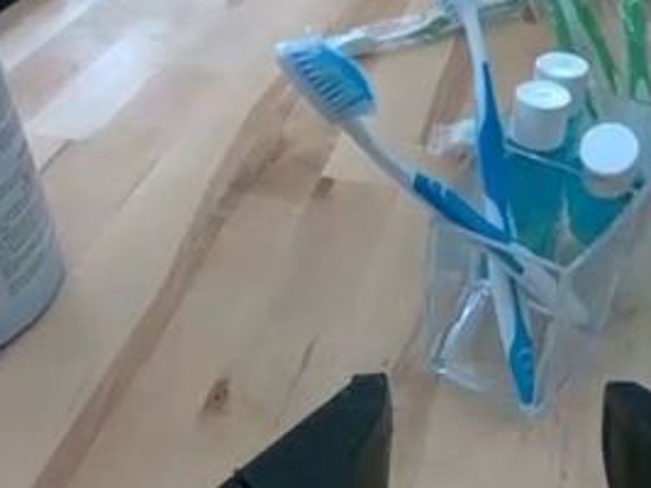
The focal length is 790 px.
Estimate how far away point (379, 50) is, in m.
0.54
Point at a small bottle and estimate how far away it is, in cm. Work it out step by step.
Location: (610, 147)
Edge pixels: (591, 244), (616, 125)
Span in the image = sqrt((616 - 591)^2 + (244 - 125)^2) = 122 px
Actual span: about 4.7 cm
Distance = focal length * actual span / span in the image = 790 * 4.7 / 122 = 30.4 cm
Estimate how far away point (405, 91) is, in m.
0.50
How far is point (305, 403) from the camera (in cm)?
31.3
